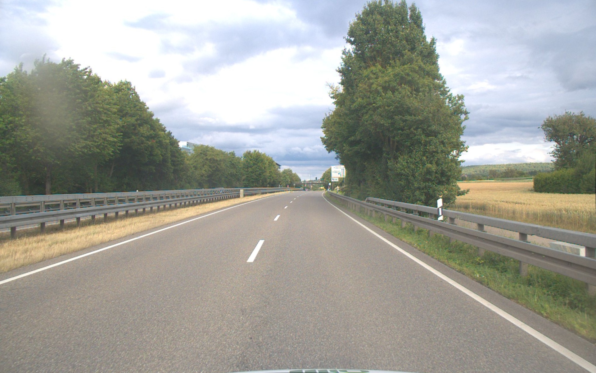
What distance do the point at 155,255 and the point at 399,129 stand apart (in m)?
18.7

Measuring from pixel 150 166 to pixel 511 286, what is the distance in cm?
5735

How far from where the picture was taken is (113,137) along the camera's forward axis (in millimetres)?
42334

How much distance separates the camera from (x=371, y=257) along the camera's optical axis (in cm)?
1067

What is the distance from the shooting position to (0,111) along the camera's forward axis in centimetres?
3542

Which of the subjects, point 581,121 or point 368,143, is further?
point 581,121

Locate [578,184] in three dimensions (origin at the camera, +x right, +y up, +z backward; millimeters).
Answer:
(32737, -150, -59559)

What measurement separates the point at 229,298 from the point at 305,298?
1025 millimetres

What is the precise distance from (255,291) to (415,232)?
9888mm

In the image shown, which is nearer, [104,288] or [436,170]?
[104,288]

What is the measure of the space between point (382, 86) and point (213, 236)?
1644 centimetres

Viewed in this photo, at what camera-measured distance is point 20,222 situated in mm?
13993

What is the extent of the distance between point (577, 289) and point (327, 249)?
5.99 metres

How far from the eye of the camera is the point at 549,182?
215 ft

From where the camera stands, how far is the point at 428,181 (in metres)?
25.1

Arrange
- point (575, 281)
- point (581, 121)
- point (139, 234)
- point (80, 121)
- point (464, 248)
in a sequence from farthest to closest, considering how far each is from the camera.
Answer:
1. point (581, 121)
2. point (80, 121)
3. point (139, 234)
4. point (464, 248)
5. point (575, 281)

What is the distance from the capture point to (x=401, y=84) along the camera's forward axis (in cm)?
2888

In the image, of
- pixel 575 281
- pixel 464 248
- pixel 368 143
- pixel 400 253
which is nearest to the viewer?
pixel 575 281

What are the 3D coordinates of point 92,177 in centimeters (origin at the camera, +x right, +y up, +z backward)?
(-2146, 61, -5098)

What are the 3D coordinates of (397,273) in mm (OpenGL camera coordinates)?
(1667, -1508, -8791)

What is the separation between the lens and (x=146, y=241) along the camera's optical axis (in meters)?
13.1

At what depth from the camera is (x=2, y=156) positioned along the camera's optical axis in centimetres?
3288

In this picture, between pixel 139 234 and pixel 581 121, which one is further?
pixel 581 121
